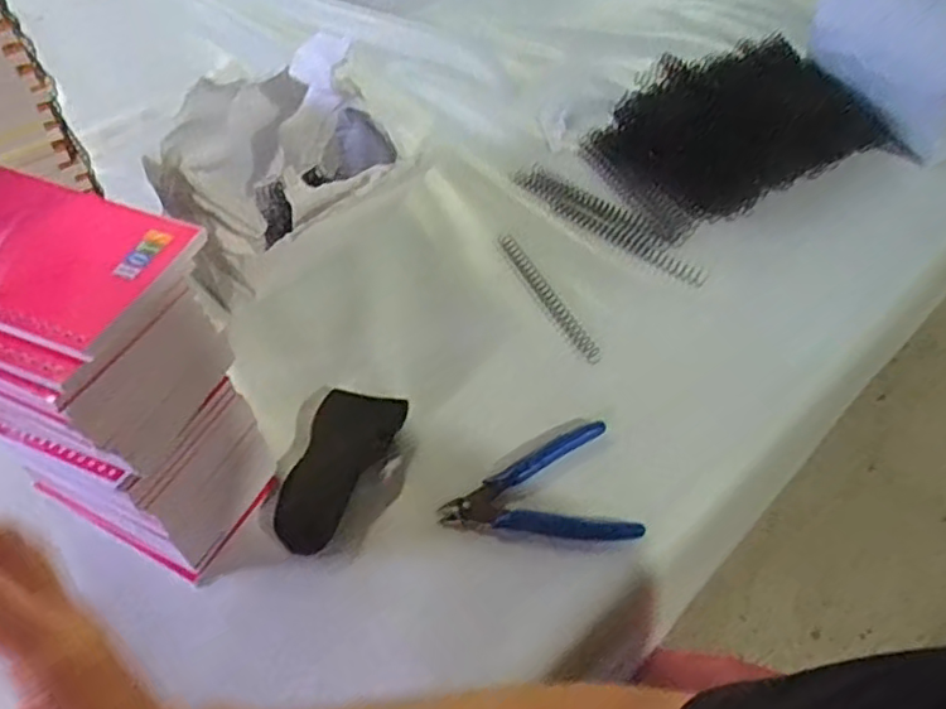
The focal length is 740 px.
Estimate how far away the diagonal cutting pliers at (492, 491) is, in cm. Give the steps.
Edge pixels: (440, 523), (642, 524)
True size across the view ≈ 13.2 cm
Size in the image = √((642 - 440)² + (524 - 523)²) = 202 px
Distance = focal length · true size / size in the image = 740 · 13.2 / 202 = 48.4 cm
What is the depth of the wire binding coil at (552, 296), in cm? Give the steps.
Edge pixels: (501, 237), (597, 362)
True size across the view ≈ 12.5 cm
Size in the image = √((597 - 501)² + (362 - 237)²) = 158 px
Distance = focal length · true size / size in the image = 740 · 12.5 / 158 = 58.5 cm
